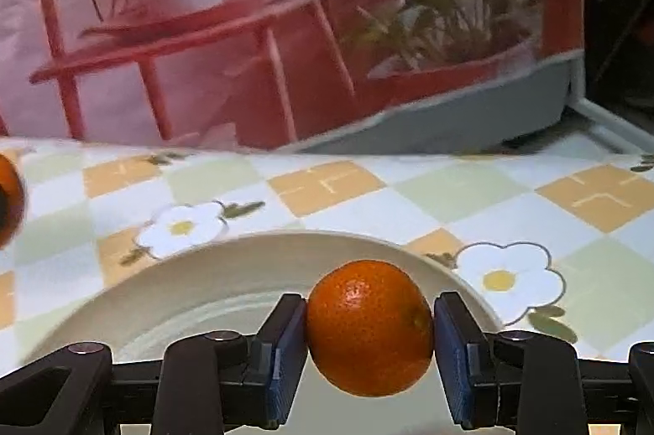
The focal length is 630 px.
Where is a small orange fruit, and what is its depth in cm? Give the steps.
Location: (368, 318)
Endpoints: (369, 260), (369, 396)
Size in the image = 396 − 260 = 136 px
Actual size ≈ 3.1 cm
Depth = focal length × actual size ÷ size in the image = 630 × 3.1 ÷ 136 = 14.4 cm
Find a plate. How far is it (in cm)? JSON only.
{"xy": [229, 284], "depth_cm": 26.9}
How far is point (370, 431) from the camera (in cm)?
20.2
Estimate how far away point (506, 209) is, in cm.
31.5
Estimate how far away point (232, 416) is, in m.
0.095
